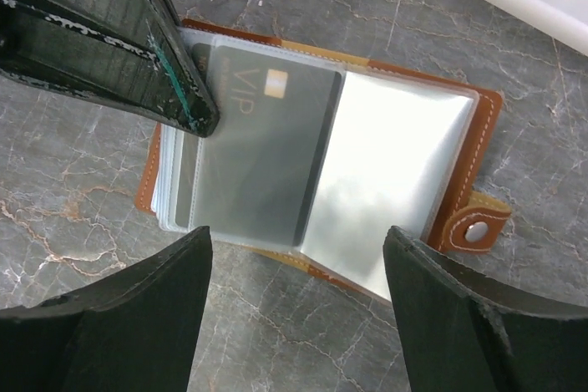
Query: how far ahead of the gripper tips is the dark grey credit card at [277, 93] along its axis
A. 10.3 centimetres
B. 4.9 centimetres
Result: B. 4.9 centimetres
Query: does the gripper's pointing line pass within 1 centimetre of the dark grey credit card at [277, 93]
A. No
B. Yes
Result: A. No
